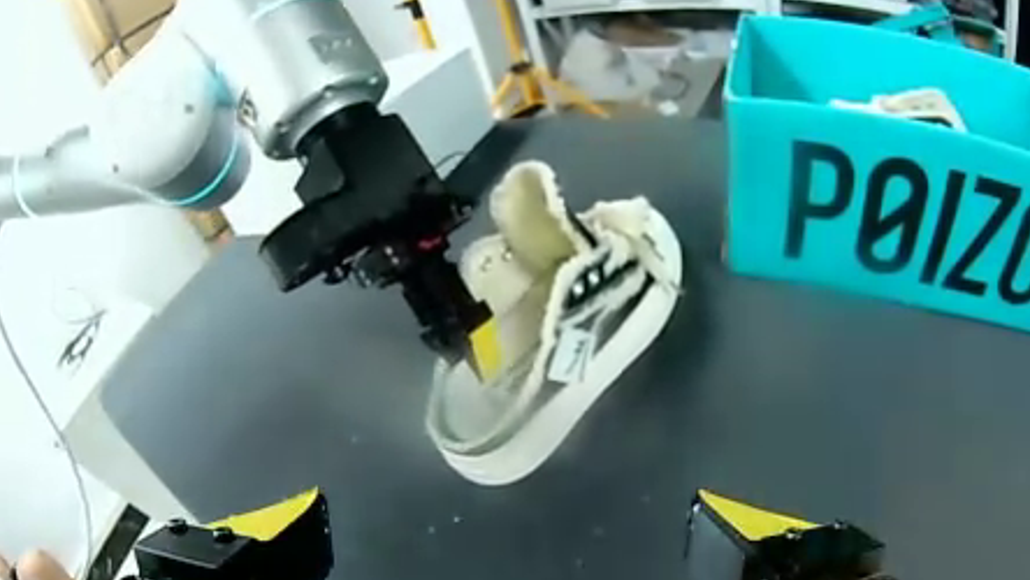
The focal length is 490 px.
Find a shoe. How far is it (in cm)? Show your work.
Pixel: (581, 291)
Edges: (478, 480), (603, 203)
Size in the image = √((603 − 478)² + (480 − 203)²) = 304 px
True size ≈ 20.5 cm
Depth = focal length × true size / size in the image = 490 × 20.5 / 304 = 33.0 cm
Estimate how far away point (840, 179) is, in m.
0.270
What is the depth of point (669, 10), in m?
2.088
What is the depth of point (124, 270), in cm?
115.3
